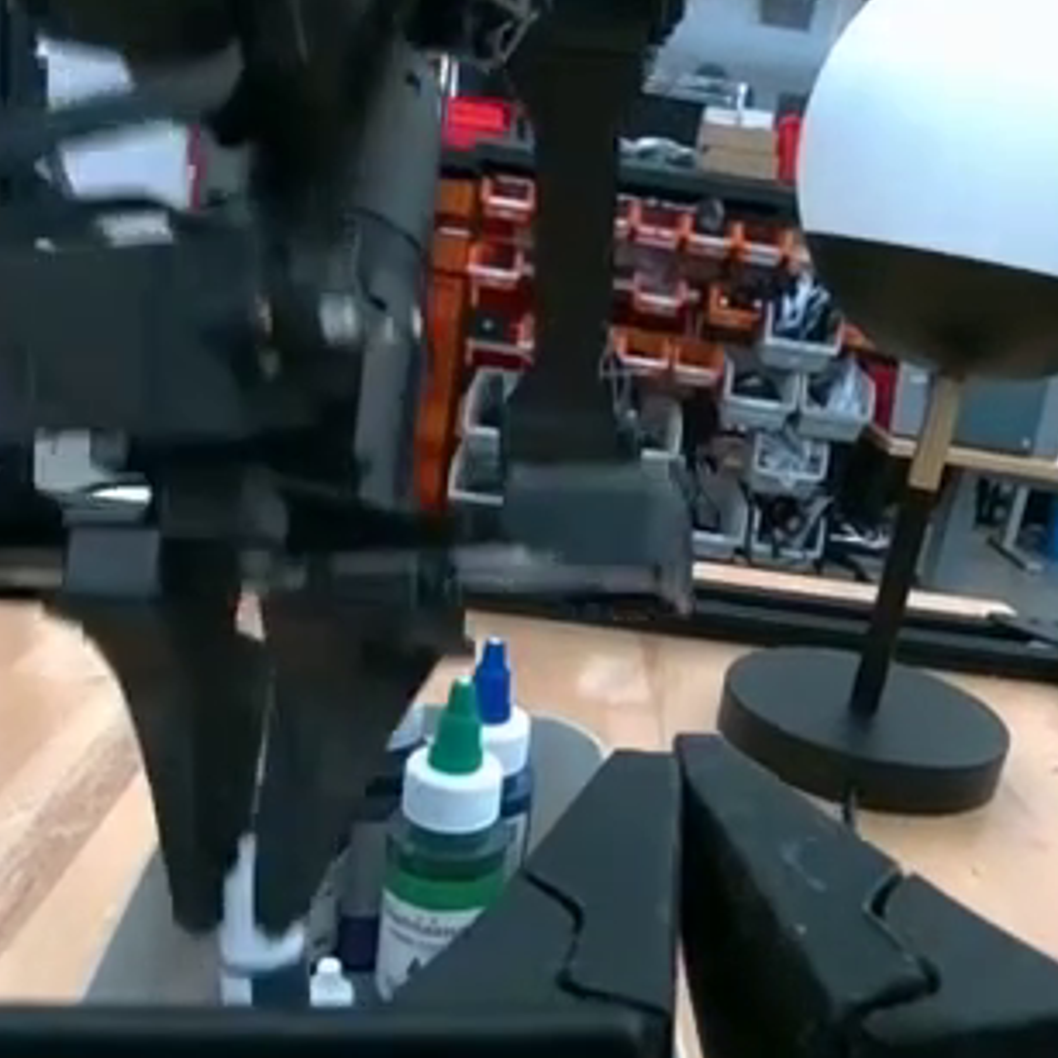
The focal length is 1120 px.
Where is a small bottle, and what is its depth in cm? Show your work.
Location: (446, 839)
Edge pixels: (392, 834), (505, 845)
Apparent size = √((505 − 392)² + (845 − 834)²) = 114 px
Real size ≈ 3.2 cm
Distance = focal length × real size ÷ apparent size = 1120 × 3.2 ÷ 114 = 31.4 cm
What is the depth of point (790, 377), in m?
2.25
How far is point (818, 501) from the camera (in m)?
2.28
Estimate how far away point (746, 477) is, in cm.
229.8
